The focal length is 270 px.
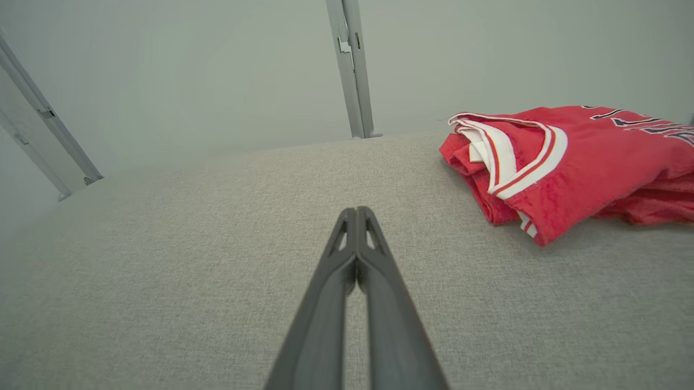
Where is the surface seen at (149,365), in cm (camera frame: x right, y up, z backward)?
(-14.7, -13.0, -19.3)

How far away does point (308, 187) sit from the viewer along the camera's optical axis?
337mm

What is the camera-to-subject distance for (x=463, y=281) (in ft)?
0.65

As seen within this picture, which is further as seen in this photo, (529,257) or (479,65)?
(479,65)

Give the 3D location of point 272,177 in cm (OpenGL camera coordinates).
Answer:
(-10.3, 2.0, -37.8)

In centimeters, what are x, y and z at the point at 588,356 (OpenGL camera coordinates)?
(14.1, -9.6, -14.8)

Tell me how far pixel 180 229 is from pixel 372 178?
9.32 inches

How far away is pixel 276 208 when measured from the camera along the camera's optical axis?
1.022 ft

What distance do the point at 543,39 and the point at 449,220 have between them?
66.5 cm

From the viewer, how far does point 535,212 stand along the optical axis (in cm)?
19.3

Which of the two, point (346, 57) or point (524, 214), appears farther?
point (346, 57)

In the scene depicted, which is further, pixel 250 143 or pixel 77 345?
pixel 250 143

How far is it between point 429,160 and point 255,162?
0.916 feet

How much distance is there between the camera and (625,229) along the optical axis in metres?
0.21

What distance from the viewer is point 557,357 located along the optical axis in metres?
0.15

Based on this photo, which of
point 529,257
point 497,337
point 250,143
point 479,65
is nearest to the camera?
point 497,337

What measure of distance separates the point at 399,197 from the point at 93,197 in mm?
551

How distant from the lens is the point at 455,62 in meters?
0.67

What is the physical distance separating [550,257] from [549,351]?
0.07m

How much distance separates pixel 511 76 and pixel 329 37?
0.47 m

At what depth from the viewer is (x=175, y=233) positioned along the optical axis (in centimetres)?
31.0

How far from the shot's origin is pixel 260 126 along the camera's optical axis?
0.79m

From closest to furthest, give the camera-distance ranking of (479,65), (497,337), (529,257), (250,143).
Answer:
(497,337)
(529,257)
(479,65)
(250,143)
